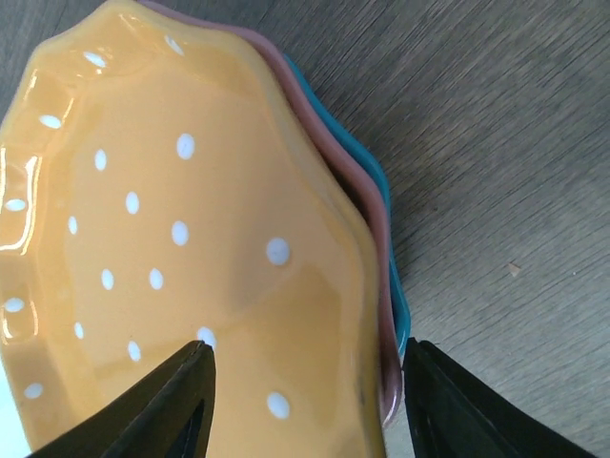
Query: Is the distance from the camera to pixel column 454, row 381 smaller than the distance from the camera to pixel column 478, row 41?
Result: yes
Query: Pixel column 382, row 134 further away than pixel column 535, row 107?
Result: yes
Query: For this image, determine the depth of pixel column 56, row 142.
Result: roughly 0.149 metres
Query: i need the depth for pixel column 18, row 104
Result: roughly 0.139 metres
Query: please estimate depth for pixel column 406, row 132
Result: roughly 0.132 metres
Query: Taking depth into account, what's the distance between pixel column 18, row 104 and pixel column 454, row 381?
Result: roughly 0.170 metres
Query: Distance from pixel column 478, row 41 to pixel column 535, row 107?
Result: roughly 0.028 metres
